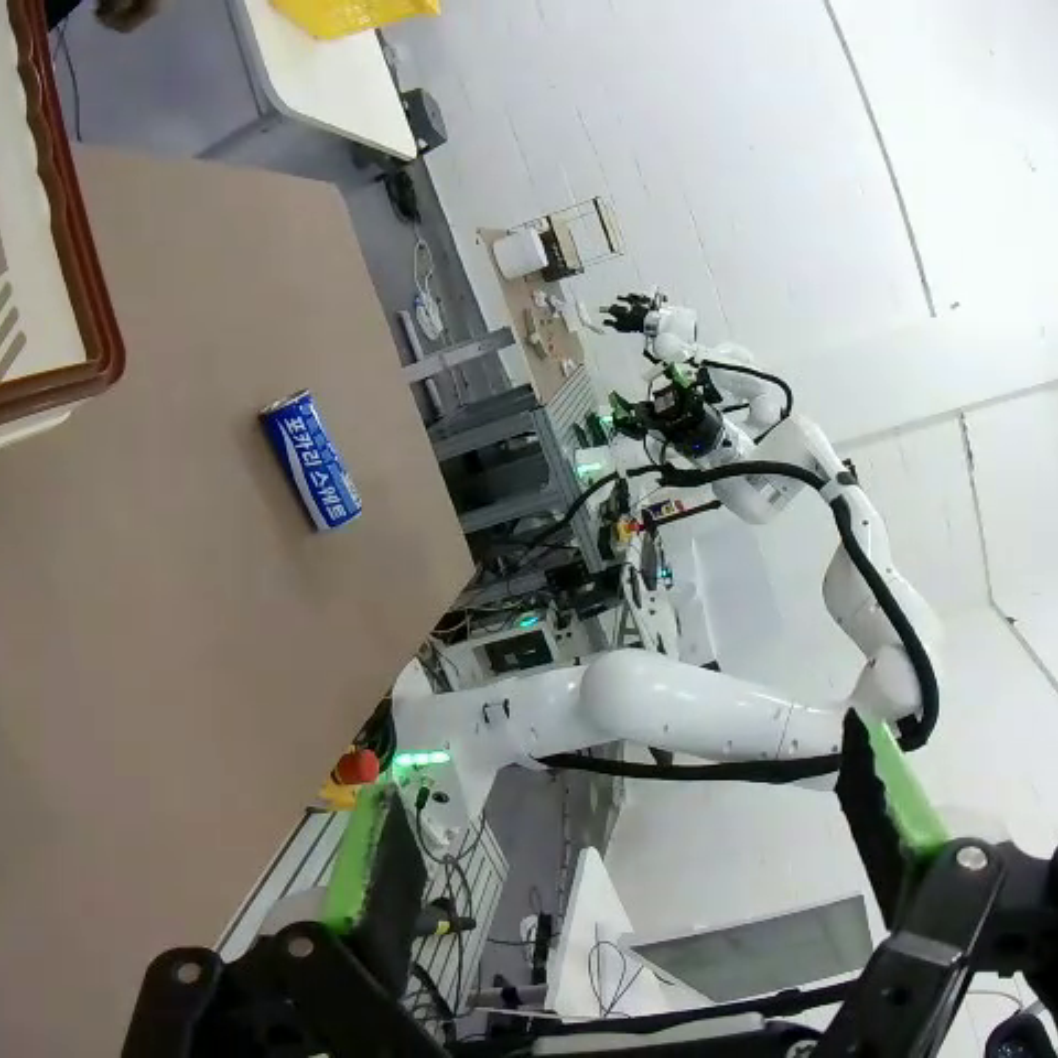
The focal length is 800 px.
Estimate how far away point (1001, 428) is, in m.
4.047
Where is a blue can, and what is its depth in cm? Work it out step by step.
Location: (292, 419)
Opposite edges: (288, 473), (336, 450)
Size in the image = sqrt((336 - 288)^2 + (473 - 450)^2) = 53 px
Physical size: about 5.1 cm
Distance from the camera = focal length * physical size / size in the image = 800 * 5.1 / 53 = 77.0 cm
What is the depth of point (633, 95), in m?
3.708
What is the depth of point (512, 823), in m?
3.263
